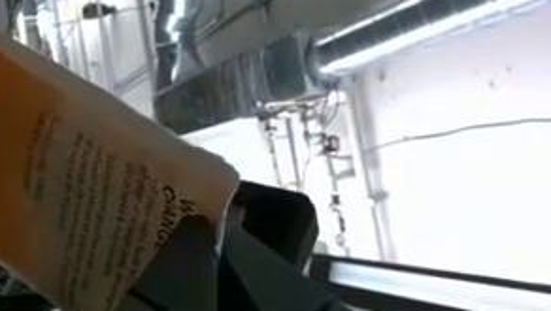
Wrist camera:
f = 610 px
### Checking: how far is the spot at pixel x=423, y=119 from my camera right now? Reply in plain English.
The depth at the spot at pixel x=423, y=119 is 2.91m.

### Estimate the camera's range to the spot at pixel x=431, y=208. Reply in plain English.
The distance from the camera to the spot at pixel x=431, y=208 is 2.91m.

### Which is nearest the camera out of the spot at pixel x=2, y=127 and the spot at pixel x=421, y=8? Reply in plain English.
Between the spot at pixel x=421, y=8 and the spot at pixel x=2, y=127, the nearer to the camera turns out to be the spot at pixel x=2, y=127.

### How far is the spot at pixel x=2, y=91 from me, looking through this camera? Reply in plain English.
The distance from the camera to the spot at pixel x=2, y=91 is 0.12m.

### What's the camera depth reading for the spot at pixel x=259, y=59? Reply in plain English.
From where the picture was taken, the spot at pixel x=259, y=59 is about 3.47m away.

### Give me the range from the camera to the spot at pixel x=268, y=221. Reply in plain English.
The estimated depth of the spot at pixel x=268, y=221 from the camera is 0.24m.

